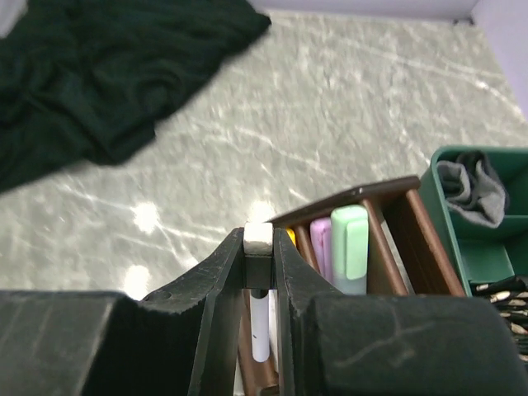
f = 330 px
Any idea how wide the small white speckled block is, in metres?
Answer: 0.011 m.
